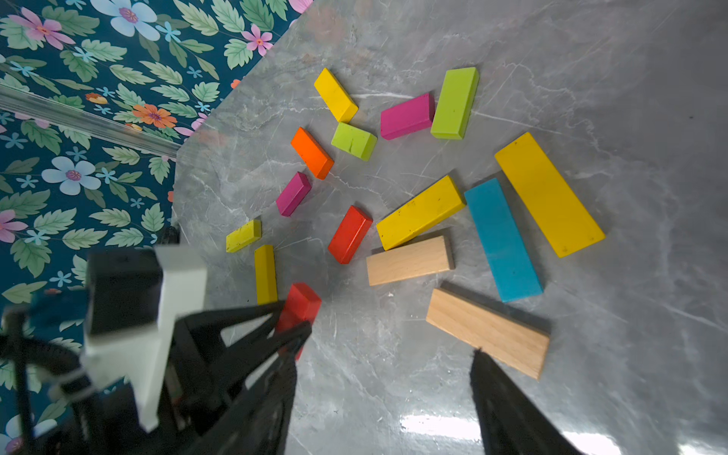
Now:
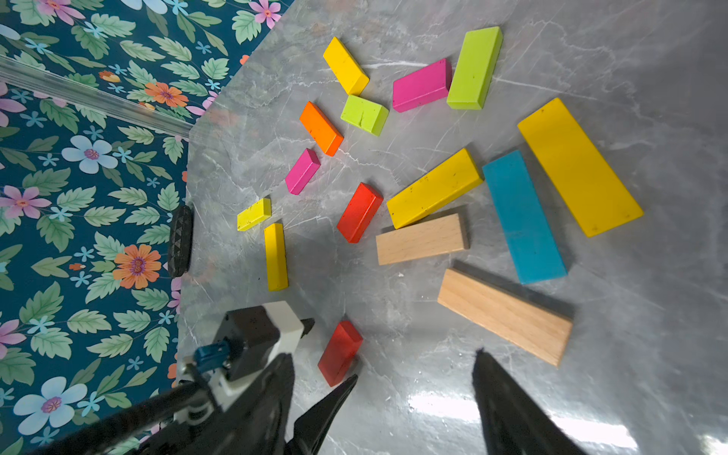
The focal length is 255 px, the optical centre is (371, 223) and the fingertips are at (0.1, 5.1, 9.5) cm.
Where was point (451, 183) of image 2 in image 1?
[437, 207]
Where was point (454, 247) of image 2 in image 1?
[440, 268]
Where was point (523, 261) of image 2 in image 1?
[503, 280]
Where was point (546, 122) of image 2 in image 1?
[519, 153]
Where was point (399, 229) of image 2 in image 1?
[389, 250]
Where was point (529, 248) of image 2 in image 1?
[508, 268]
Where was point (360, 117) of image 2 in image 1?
[350, 143]
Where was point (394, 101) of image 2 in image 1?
[382, 129]
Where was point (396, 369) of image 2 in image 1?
[387, 389]
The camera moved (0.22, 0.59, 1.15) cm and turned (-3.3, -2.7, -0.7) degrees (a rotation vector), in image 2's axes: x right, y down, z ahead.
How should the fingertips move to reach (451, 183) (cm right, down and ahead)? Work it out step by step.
In image 1: (437, 207)
Lens distortion: small, but non-square pixels can throw off triangulation
Estimated depth ≈ 22.1 cm
Right of the camera ≈ 7.0 cm
Down from the camera ≈ -3.2 cm
From the fingertips = (right, down, depth) - fingertips = (7.0, -3.2, 22.1) - (0.1, 5.1, 9.5) = (6.9, -8.3, 12.6) cm
Would the fingertips close on that exact spot? no
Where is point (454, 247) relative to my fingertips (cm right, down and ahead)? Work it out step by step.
In image 1: (440, 268)
Lens distortion: small
Without the rotation = (440, 268) rotated by (3.3, 2.7, 0.7) degrees = (452, 254)
Disparity in y = 254 - 247 = 7 px, too small to triangulate
Estimated depth ≈ 21.4 cm
Right of the camera = (x - centre x) · depth / focal length = (454 - 371) · 21.4 / 255 = 7.0 cm
Down from the camera = (y - centre y) · depth / focal length = (247 - 223) · 21.4 / 255 = 2.0 cm
From the fingertips = (right, down, depth) - fingertips = (7.0, 2.0, 21.4) - (0.1, 5.1, 9.5) = (6.9, -3.1, 11.9) cm
Would the fingertips close on that exact spot? no
